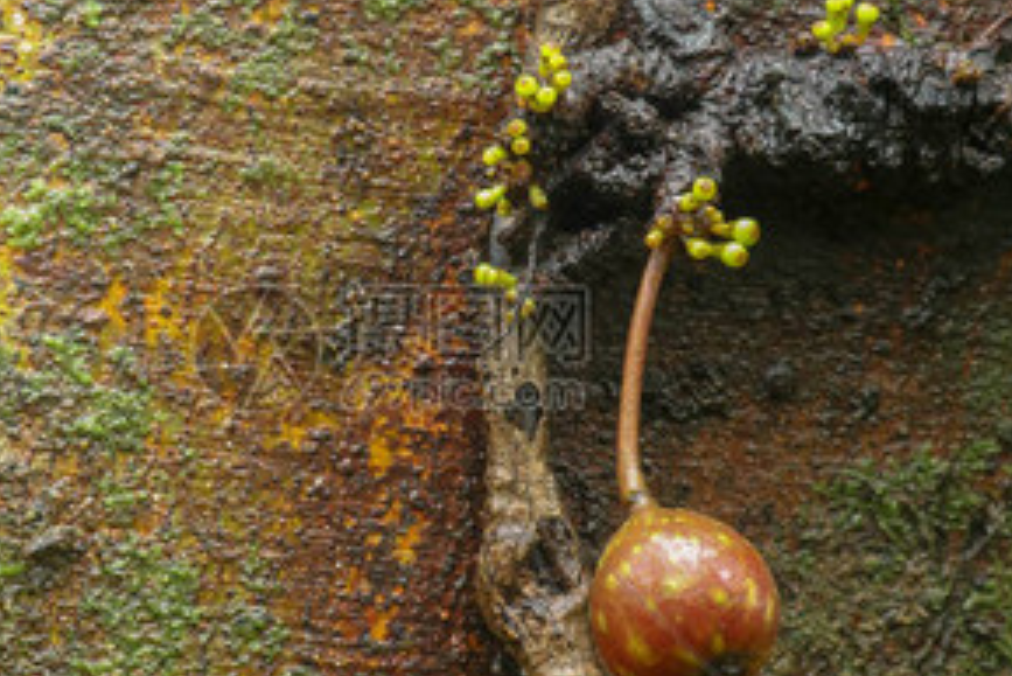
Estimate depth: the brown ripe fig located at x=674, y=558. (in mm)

375 mm

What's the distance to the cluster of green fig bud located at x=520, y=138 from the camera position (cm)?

40.3 cm

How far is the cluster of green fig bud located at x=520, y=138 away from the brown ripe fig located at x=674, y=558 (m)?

0.086 m

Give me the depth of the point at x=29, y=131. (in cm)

41.2 cm

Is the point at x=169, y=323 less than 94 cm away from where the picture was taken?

yes

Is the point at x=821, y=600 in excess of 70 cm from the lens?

no

